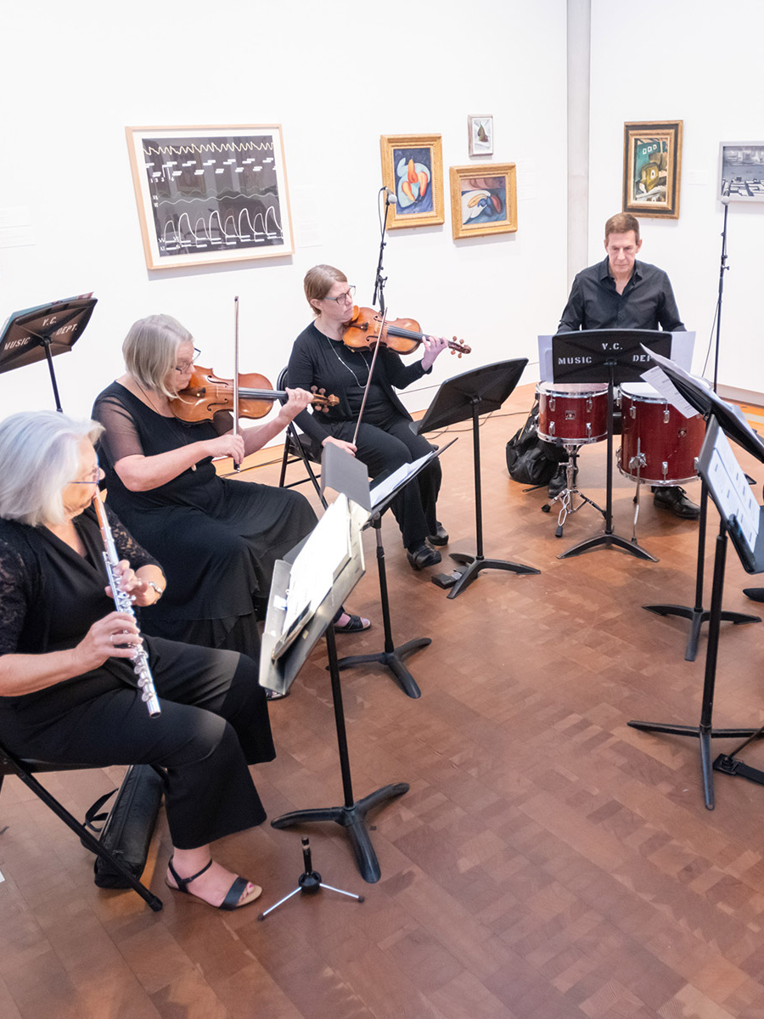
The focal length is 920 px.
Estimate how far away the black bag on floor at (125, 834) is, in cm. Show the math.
Edges: (146, 764), (112, 888)
Real span ≈ 39.8 cm
Span in pixels = √((146 - 112)² + (888 - 764)²) = 129 px
Distance = focal length × real span / span in pixels = 920 × 39.8 / 129 = 283.8 cm
